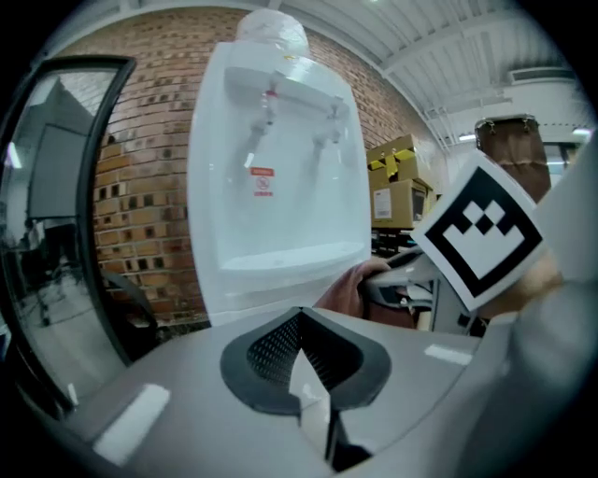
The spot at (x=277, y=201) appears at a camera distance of 200 mm.
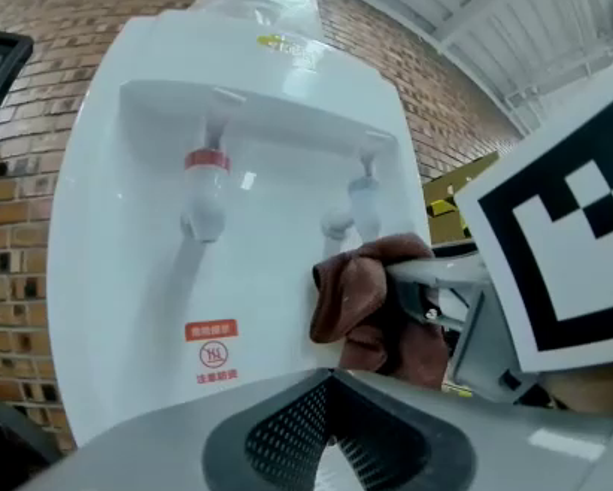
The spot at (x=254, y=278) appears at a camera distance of 159 mm.
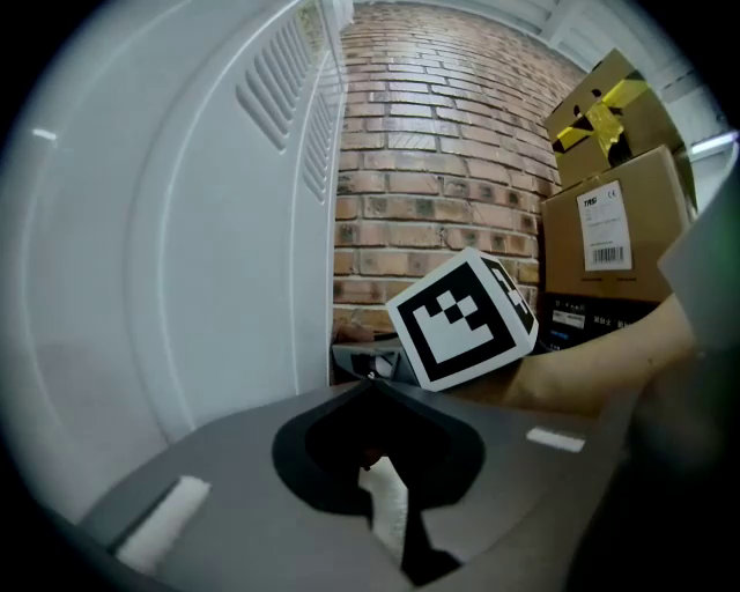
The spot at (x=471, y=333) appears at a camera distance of 82 mm.
